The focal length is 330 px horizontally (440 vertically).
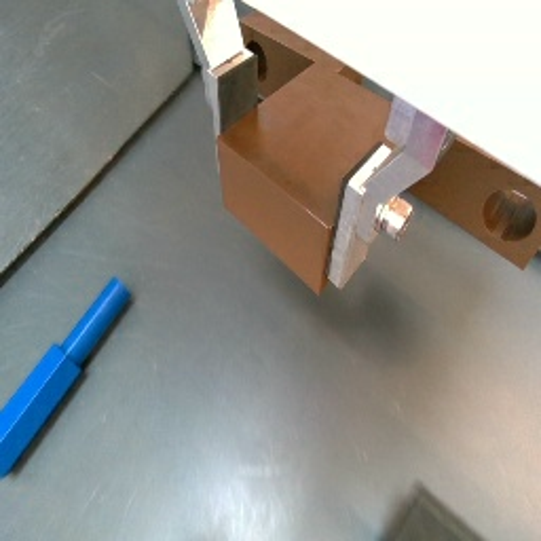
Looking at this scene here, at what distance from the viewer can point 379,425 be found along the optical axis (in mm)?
181

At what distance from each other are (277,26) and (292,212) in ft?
0.411

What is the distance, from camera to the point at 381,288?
0.214 m

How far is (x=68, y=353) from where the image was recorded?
19.7 cm

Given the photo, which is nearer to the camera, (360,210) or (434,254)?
(360,210)

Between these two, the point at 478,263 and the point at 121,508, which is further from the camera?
the point at 478,263

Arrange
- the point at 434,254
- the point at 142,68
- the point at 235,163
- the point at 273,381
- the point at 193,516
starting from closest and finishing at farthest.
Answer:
the point at 235,163 → the point at 193,516 → the point at 273,381 → the point at 434,254 → the point at 142,68

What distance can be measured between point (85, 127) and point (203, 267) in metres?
0.136

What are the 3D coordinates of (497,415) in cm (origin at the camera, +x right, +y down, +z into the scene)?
(12.7, 5.8, 17.8)

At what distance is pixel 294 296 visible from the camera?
0.217 meters

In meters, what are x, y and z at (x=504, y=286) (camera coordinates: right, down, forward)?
(0.152, 0.006, 0.207)

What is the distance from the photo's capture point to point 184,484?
0.177 m

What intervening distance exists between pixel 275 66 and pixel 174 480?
195 mm

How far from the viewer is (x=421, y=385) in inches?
7.38

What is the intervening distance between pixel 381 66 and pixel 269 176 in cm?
6.9

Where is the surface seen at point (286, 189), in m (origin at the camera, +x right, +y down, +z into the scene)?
(0.009, -0.025, 0.132)

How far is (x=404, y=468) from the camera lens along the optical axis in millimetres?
171

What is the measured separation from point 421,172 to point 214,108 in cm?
9.5

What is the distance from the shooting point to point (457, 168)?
0.156 metres

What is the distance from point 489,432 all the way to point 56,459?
24.1cm

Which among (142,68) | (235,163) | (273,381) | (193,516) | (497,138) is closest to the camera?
(497,138)

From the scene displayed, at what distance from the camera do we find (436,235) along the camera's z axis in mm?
227

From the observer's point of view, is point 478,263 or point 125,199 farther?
point 125,199
